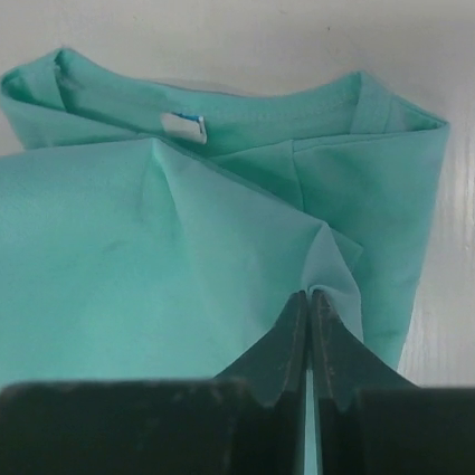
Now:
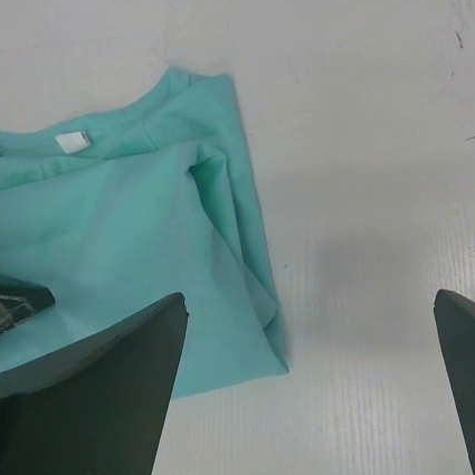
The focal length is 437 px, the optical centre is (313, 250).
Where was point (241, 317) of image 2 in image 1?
hidden
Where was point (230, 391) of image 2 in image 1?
hidden
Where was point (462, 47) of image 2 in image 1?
out of view
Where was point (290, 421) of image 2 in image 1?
hidden
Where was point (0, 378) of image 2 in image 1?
on the gripper
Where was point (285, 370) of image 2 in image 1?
hidden
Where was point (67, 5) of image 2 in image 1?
out of view
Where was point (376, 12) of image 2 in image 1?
out of view
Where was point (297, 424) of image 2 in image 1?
hidden
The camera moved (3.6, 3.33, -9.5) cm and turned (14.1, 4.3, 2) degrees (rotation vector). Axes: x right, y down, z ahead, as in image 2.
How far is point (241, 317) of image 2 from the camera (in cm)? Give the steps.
In image 1: hidden, so can't triangulate
Estimated depth ≈ 31.0 cm
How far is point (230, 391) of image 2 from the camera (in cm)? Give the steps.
In image 1: hidden, so can't triangulate
Estimated depth ≈ 32.8 cm
